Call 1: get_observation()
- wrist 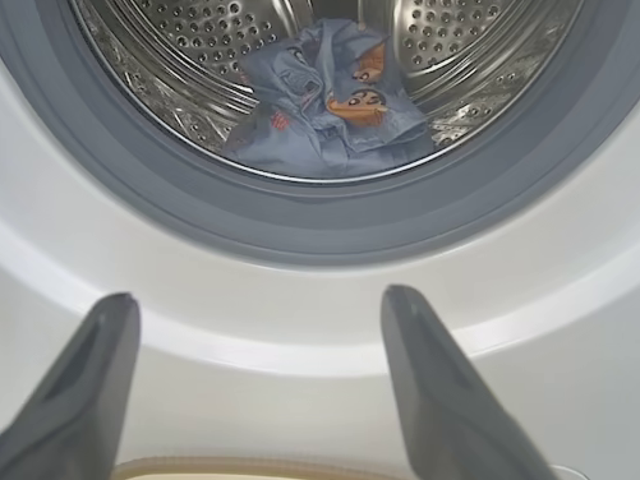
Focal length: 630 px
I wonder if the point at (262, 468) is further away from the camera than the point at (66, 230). yes
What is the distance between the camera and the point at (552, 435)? about 44.5 cm
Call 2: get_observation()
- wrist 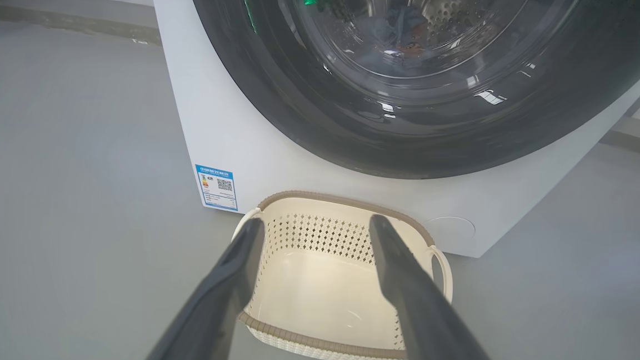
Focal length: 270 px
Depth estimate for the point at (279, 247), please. about 49.7 cm
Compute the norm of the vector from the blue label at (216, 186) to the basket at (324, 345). about 32.5 cm
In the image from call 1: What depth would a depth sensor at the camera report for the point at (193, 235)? about 35.8 cm
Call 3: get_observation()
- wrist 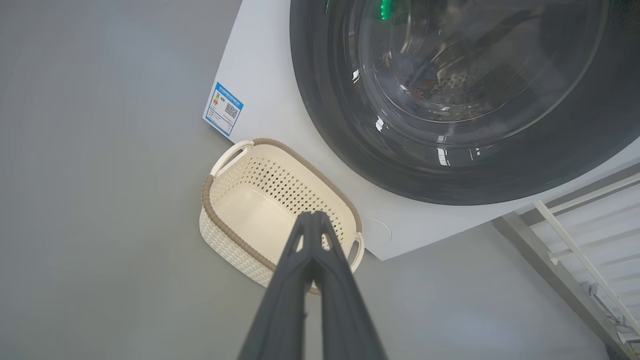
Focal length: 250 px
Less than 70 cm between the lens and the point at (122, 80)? yes
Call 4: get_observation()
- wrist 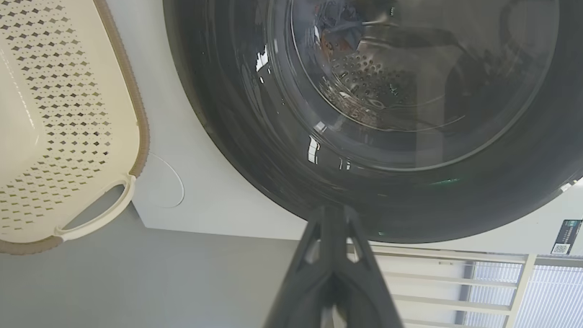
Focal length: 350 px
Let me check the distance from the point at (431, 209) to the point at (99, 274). about 50.6 cm
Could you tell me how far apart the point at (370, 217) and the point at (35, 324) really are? about 44.6 cm
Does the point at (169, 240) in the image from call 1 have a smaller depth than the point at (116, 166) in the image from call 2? yes
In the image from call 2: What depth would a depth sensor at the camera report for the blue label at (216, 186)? about 49.4 cm
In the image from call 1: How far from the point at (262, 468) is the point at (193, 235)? about 18.4 cm
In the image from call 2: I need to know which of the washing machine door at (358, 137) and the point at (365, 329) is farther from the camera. the point at (365, 329)
